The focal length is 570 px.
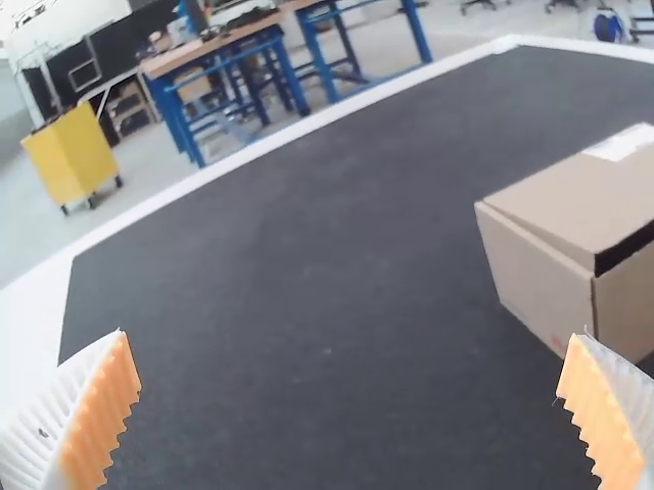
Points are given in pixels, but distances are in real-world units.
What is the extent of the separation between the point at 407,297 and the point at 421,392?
11.5 centimetres

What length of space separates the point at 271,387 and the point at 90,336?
1.046 feet

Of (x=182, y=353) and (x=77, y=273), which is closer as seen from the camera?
(x=182, y=353)

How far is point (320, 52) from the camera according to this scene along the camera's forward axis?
3505 mm

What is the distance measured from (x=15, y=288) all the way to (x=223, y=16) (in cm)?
353.4

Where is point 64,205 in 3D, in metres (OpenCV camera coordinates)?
(-2.871, -0.492, 4.931)

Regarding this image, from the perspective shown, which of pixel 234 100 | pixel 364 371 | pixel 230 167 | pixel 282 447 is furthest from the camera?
pixel 234 100

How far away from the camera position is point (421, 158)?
0.72 meters

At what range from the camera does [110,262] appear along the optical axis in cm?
80.4

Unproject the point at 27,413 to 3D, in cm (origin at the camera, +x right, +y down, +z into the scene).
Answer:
(-6.5, 3.2, 9.0)

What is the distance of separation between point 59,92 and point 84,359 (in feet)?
27.19

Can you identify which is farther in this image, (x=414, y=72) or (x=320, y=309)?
(x=414, y=72)

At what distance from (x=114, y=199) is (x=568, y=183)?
184.83 inches

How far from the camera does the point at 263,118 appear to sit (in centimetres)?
444.6

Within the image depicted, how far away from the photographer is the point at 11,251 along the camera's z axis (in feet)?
14.93

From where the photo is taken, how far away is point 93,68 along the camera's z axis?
681.4cm

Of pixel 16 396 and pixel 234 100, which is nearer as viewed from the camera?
pixel 16 396

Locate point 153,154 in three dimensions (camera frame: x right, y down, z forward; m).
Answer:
(-2.016, -1.018, 5.330)

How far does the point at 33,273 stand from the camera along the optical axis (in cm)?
94.2

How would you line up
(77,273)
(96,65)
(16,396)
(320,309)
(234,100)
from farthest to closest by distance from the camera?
(96,65) → (234,100) → (77,273) → (16,396) → (320,309)

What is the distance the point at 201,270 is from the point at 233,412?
282 mm

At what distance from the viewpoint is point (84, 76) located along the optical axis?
682.8 centimetres

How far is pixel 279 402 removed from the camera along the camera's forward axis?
1.336ft
